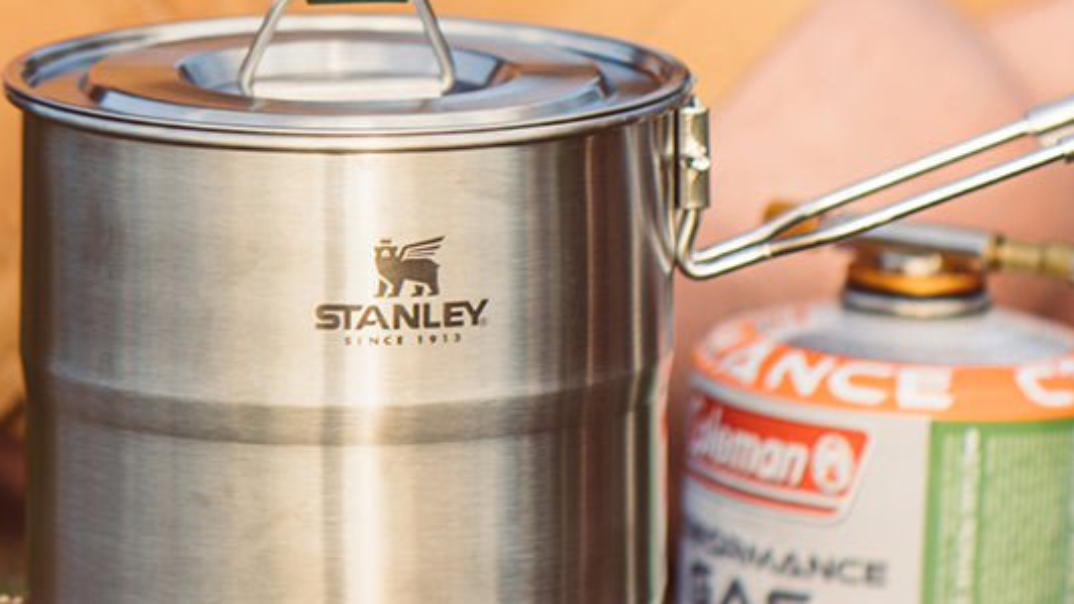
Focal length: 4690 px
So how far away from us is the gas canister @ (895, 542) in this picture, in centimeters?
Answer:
Roughly 110.4 centimeters from the viewpoint.
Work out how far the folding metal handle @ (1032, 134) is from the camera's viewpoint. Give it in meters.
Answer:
Maybe 1.049 meters.
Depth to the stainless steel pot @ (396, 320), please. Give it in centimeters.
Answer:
I'd say 98.8 centimeters.
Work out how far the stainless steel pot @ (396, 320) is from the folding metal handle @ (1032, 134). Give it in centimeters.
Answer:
Roughly 15.6 centimeters.
